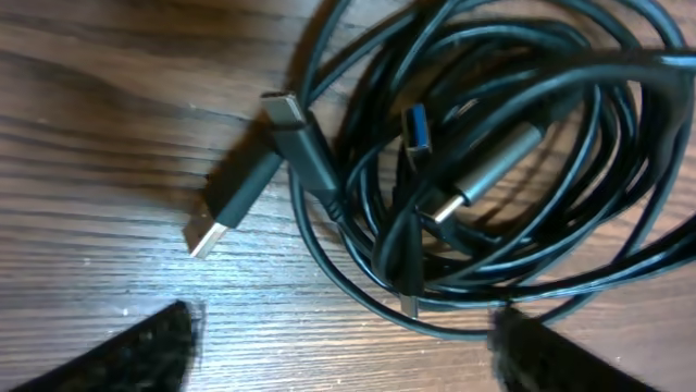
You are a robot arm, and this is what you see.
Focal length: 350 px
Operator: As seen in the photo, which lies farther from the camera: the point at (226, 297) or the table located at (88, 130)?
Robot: point at (226, 297)
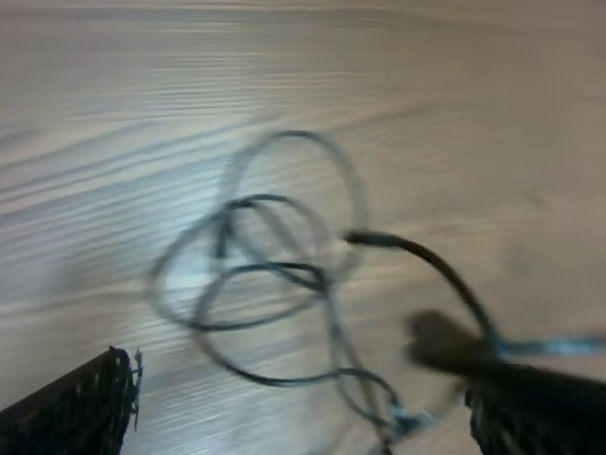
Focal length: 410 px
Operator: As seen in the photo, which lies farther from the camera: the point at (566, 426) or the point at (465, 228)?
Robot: point at (465, 228)
